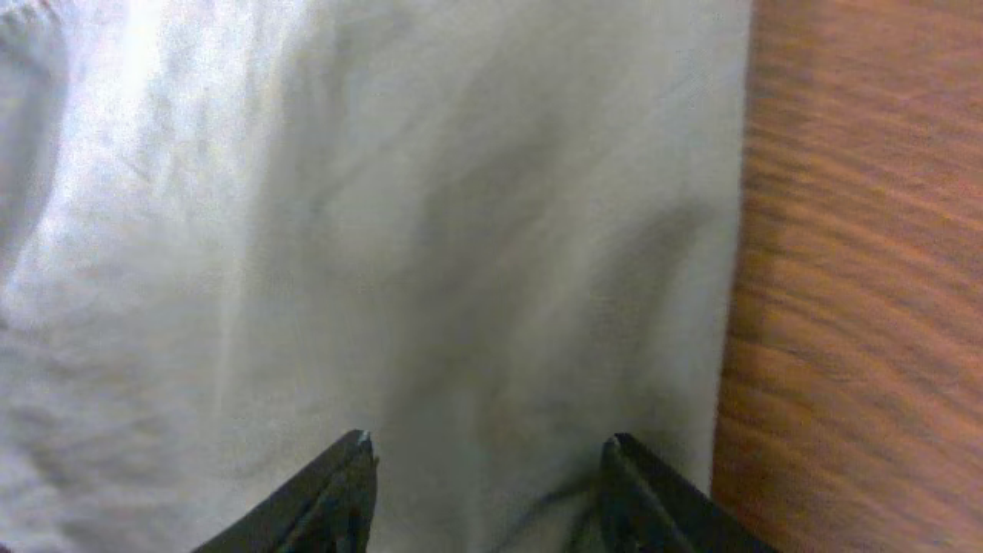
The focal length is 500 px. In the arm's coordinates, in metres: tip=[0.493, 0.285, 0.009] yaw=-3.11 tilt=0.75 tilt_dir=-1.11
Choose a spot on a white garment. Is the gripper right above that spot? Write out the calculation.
White garment: at (370, 208)
Where the gripper would land: (507, 451)
Error right in the image ~ -0.036 m
Error up in the image ~ 0.058 m
Image right, in the arm's axes = (cos(yaw), sin(yaw)) = (cos(-3.11), sin(-3.11)) = (-1.000, -0.032)
Image up, in the arm's axes = (-sin(yaw), cos(yaw)) = (0.032, -1.000)
Move = error right * image right + error up * image up = -0.036 * (-1.000, -0.032) + 0.058 * (0.032, -1.000) = (0.038, -0.057) m
Goal = tip + move = (0.493, 0.285) + (0.038, -0.057) = (0.531, 0.228) m
Distance to move = sqrt(0.038**2 + (-0.057)**2) = 0.069 m
Lined up (within 0.02 m)? 0.069 >= 0.02, so no
